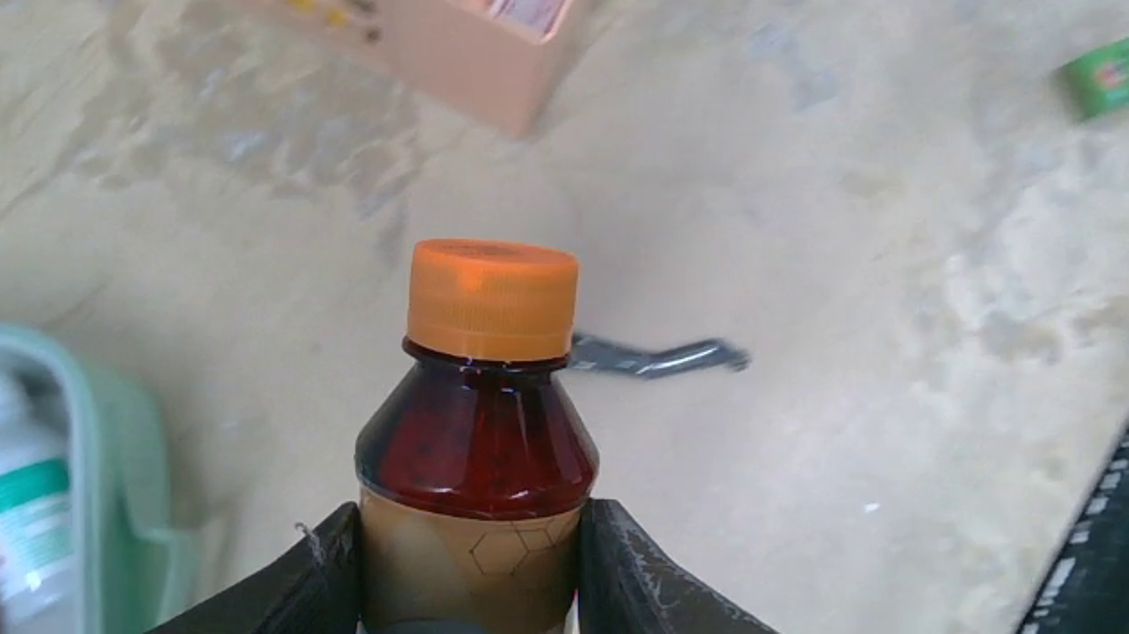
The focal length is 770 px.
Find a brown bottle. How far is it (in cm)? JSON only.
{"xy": [474, 449], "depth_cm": 12.1}
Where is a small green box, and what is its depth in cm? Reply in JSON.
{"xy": [1126, 69], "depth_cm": 42.7}
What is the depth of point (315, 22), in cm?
37.8
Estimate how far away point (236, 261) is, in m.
0.371
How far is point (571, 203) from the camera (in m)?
0.395
